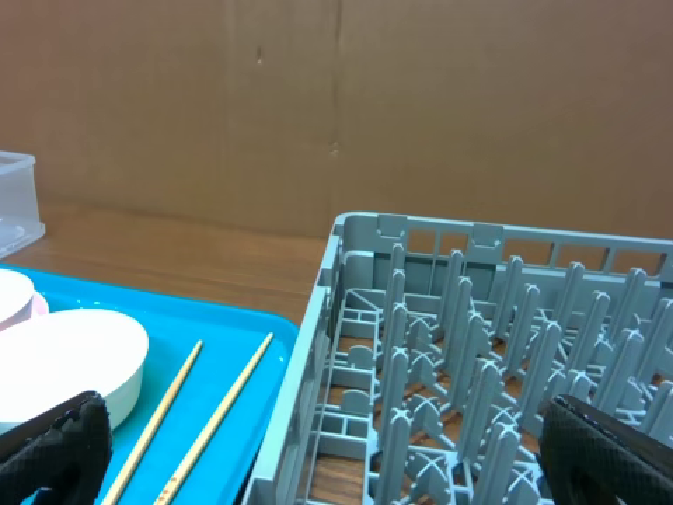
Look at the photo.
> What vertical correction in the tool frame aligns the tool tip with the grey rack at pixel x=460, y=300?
Go 12.1 centimetres down.
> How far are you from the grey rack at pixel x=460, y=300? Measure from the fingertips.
The fingertips are 29.9 centimetres from the grey rack.
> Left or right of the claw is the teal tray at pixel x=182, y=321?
Going by the photo, left.
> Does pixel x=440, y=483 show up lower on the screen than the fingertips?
Yes.
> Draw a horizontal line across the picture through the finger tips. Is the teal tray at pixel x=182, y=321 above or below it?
The teal tray at pixel x=182, y=321 appears above the finger tips in the picture.
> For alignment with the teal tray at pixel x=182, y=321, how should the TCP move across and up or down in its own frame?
Move 14.2 centimetres left and 18.0 centimetres down.
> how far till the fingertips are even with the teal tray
About 30.7 centimetres.
